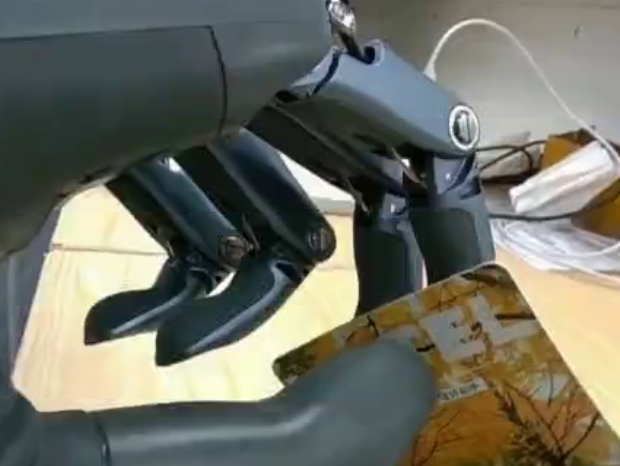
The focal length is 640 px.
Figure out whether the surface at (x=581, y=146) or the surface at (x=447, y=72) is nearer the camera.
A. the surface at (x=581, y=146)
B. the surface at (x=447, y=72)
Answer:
A
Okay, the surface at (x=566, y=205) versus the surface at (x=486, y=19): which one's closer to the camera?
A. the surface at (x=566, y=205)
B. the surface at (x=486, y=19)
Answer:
A
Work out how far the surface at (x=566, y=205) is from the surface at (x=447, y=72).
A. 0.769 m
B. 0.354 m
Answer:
A
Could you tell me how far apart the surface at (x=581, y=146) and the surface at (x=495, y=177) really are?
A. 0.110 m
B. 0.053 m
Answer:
A
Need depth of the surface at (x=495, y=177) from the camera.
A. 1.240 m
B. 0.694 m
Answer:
B
